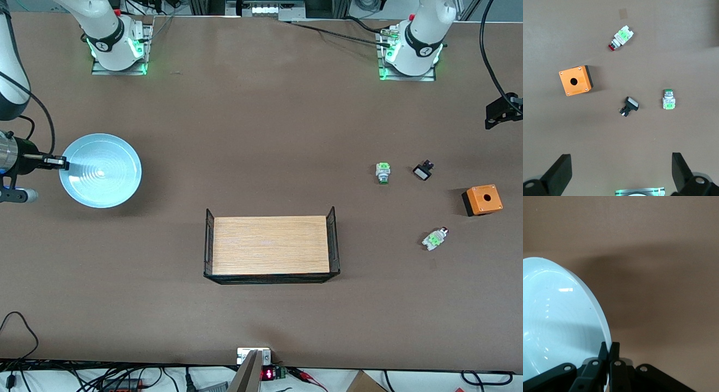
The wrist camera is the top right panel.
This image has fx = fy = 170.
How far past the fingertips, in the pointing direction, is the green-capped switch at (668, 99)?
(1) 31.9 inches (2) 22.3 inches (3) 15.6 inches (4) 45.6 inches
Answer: 3
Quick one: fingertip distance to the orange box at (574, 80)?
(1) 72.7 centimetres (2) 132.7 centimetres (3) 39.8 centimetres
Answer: 3
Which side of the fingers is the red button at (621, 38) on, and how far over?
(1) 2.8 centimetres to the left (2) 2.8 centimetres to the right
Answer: 1
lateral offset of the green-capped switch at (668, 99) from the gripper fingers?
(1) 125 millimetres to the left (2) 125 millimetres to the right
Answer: 2
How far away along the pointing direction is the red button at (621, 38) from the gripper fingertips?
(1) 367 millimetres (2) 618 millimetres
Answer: 1
